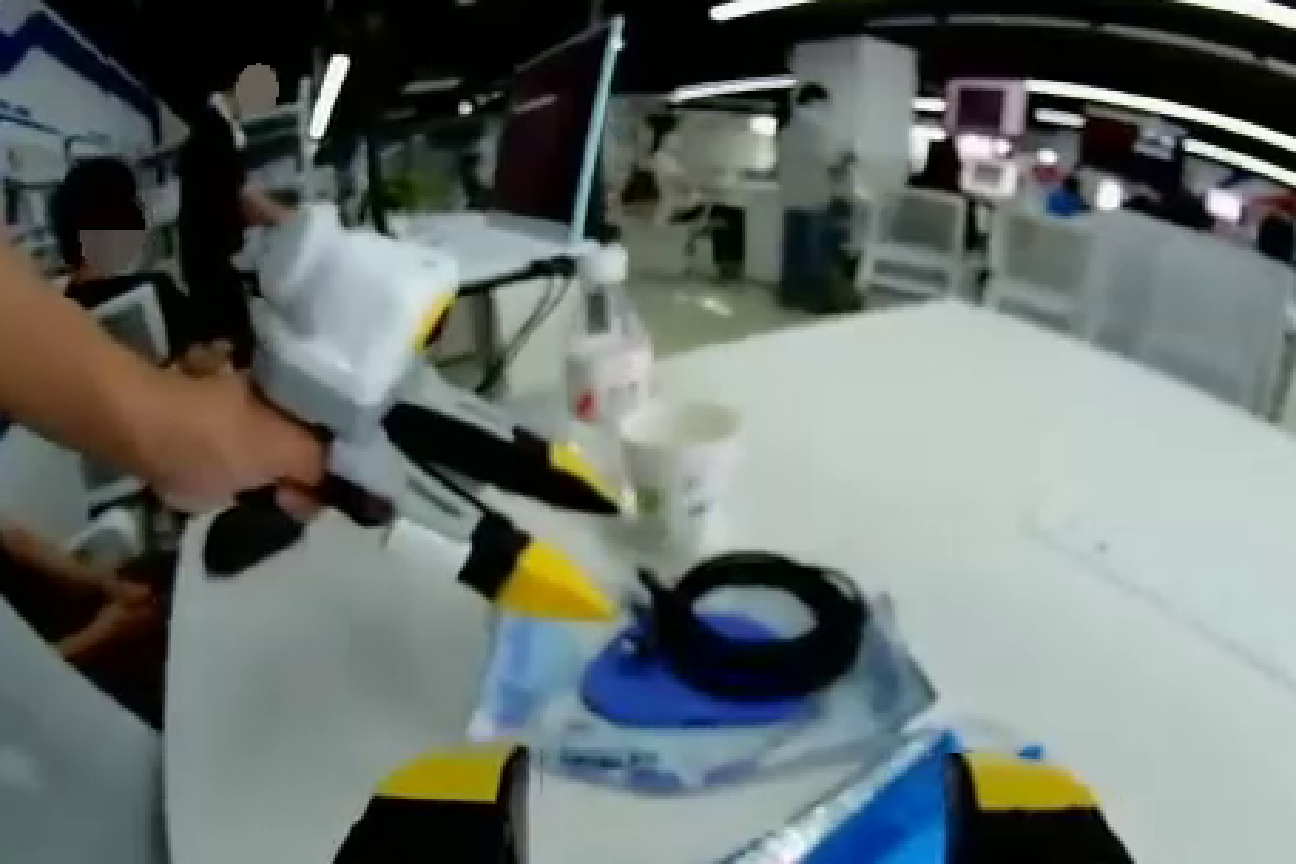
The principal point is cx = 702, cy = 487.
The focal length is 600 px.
> quick one: x, y, z of the bottle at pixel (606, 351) from the camera in centimeters? axes x right, y down, z forward.
-7.7, -9.0, 37.7
> Relative to the camera, what is the 3D location of the cup? Give three values in centimeters along the axes x right, y down, z forward.
-2.5, 1.0, 35.3
> Using the camera axes x right, y down, z forward, what are the x, y, z coordinates of the monitor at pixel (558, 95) in centimeters?
-18.7, -44.0, 54.8
